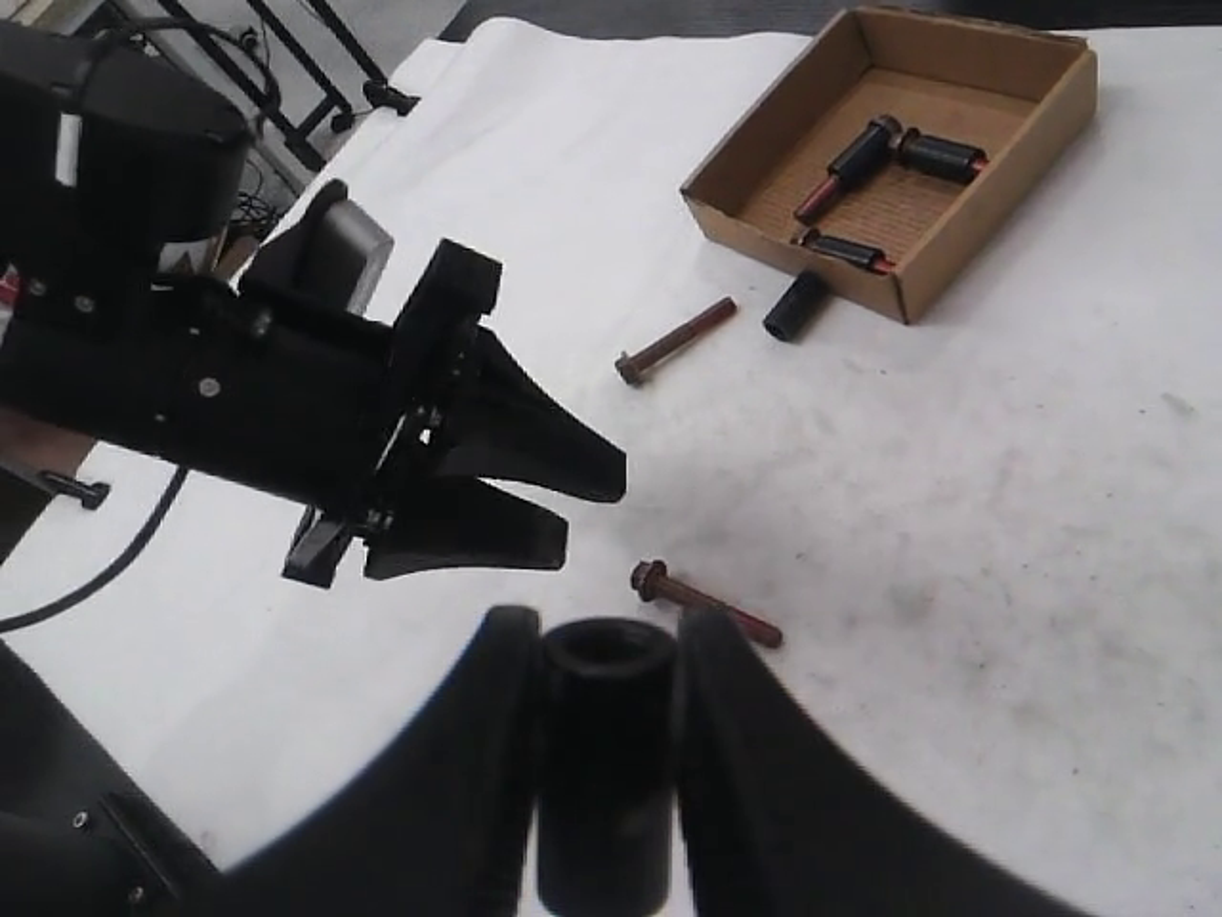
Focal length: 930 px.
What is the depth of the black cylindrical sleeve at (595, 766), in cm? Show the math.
Actual size ~ 1.5 cm
Edge pixels: (542, 766), (672, 768)
Apparent size = sqrt((672 - 542)**2 + (768 - 766)**2) = 130 px
Distance from the camera = focal length * actual size / apparent size = 930 * 1.5 / 130 = 10.7 cm
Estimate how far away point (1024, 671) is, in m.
0.355
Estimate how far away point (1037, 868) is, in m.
0.320
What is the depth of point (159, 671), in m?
0.565
